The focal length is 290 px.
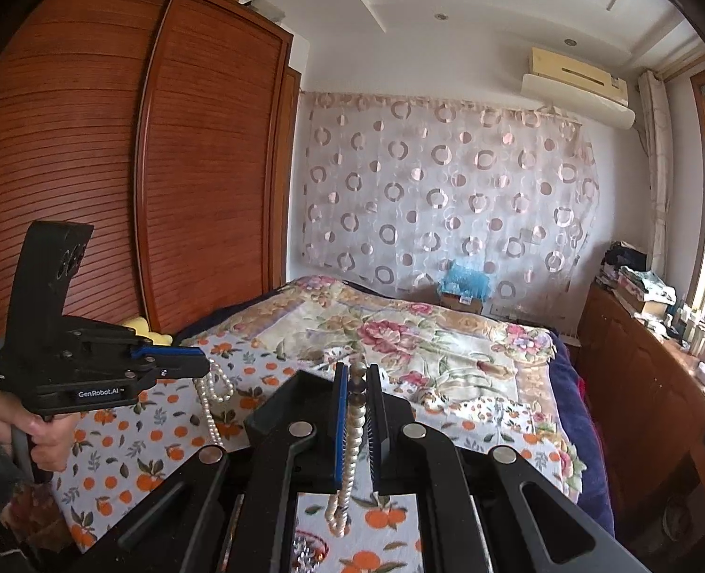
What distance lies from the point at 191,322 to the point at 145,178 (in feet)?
1.973

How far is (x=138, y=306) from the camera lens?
2.698ft

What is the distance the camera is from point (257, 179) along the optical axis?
4.103ft

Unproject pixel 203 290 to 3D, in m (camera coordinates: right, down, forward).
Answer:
(-0.619, 0.008, 1.092)

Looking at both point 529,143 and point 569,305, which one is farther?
point 569,305

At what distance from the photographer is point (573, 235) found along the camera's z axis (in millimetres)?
1567

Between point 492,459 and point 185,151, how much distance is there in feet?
3.742

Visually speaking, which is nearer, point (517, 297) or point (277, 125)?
point (277, 125)

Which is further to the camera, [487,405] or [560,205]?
[560,205]

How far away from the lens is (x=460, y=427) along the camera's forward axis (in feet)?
1.215

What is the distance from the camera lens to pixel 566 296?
1.688m

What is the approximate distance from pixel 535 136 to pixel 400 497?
215.1 cm

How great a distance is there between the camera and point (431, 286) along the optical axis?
212.7 cm

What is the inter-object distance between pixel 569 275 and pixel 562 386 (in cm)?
116.5

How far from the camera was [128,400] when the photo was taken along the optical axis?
0.119m

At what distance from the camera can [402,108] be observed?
1824 mm

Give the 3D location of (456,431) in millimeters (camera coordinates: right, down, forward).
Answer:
(152, 209, 363)

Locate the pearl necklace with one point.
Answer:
(352,443)
